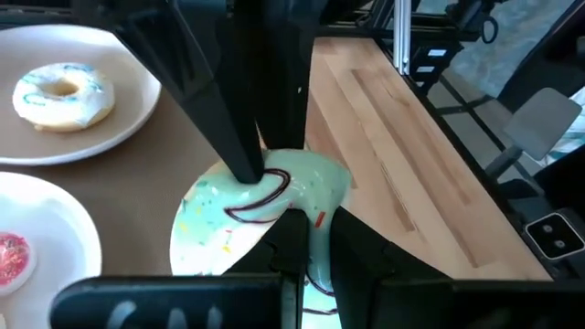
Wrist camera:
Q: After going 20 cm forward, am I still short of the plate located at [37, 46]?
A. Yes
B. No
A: A. Yes
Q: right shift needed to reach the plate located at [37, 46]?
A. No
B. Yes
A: A. No
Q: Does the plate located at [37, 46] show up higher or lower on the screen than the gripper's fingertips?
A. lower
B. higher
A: B. higher
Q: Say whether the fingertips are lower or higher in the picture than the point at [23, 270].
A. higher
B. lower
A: A. higher
